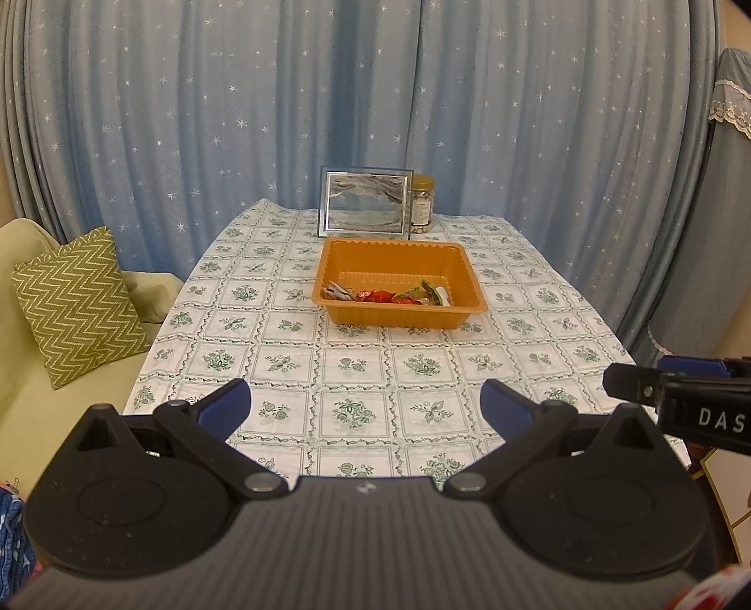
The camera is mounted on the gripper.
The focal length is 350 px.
object width the orange plastic tray:
27.0 centimeters
the zigzag green cushion near x=71, y=291 ↔ the orange plastic tray near x=358, y=265 distance:
83.0 centimeters
the orange plastic tray z distance from camera:
68.9 centimeters
